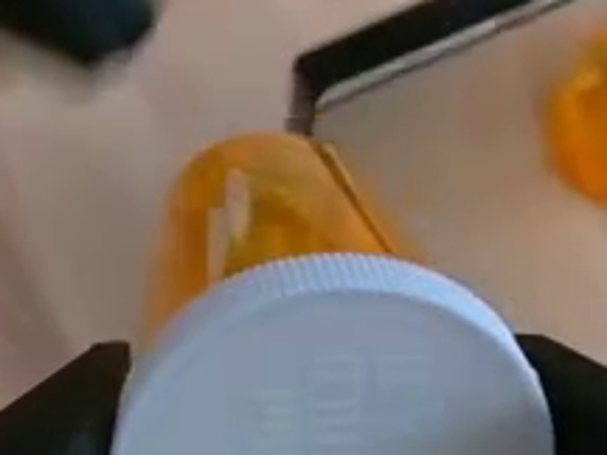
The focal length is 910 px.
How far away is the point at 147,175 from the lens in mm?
377

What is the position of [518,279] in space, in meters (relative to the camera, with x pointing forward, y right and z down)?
(0.219, 0.050, 0.012)

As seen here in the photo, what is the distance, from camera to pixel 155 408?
85mm

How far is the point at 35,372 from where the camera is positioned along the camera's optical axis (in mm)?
351

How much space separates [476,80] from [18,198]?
215 mm

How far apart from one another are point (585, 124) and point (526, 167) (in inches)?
0.66

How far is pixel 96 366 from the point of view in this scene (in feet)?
0.31

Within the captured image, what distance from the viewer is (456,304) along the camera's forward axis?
8.9 centimetres

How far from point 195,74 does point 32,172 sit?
81 mm

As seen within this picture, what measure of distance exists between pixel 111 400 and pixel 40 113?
31.6 cm

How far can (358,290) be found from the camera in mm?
86

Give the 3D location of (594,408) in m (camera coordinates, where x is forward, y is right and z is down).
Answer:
(0.086, 0.027, 0.017)

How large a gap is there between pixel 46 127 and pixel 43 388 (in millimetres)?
309

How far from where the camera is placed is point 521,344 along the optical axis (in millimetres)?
106

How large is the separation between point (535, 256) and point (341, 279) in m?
0.14

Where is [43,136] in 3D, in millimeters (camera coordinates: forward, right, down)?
(378, -110, -39)

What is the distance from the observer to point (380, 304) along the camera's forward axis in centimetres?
8.6

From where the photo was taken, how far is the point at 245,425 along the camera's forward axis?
3.44 inches
